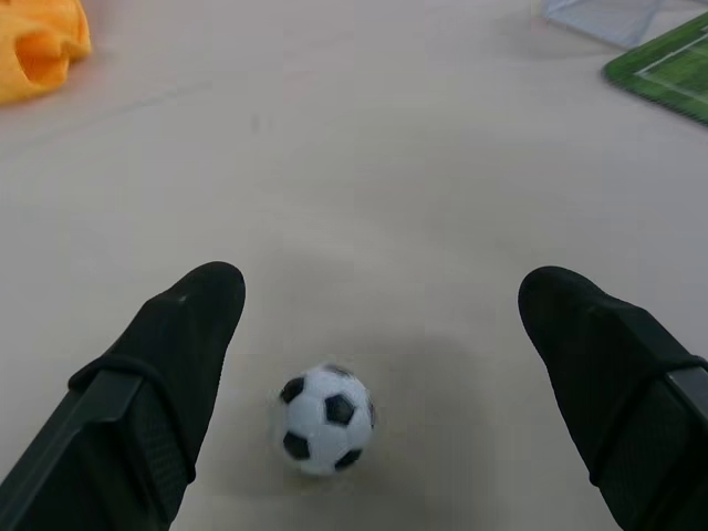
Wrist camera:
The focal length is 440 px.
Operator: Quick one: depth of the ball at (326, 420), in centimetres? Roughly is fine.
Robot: That's 9 cm.
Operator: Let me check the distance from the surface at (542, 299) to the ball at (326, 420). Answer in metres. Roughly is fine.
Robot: That's roughly 0.05 m.
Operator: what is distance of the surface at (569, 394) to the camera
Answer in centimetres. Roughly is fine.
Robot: The surface at (569, 394) sits about 8 cm away.
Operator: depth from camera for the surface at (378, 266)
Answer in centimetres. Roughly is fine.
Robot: 15 cm, roughly.
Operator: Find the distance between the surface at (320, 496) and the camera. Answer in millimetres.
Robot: Depth: 98 mm.
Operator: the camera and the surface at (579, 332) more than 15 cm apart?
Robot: no
